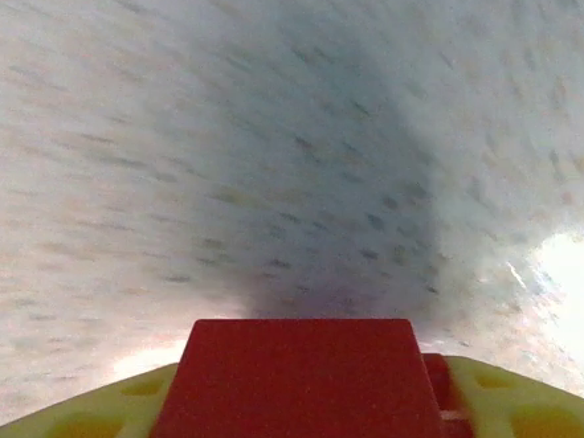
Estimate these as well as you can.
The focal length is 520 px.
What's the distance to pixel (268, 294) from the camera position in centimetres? 11.4 cm from the camera.
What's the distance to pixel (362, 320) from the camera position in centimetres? 8.6 cm from the camera.
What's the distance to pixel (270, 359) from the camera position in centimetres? 7.7 cm from the camera.
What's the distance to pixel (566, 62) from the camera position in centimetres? 9.3 cm from the camera.
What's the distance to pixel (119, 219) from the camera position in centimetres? 11.2 cm from the camera.
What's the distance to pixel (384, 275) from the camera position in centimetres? 11.0 cm from the camera.
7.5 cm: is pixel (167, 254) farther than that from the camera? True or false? True.
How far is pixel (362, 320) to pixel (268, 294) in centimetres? I get 3.2 cm.
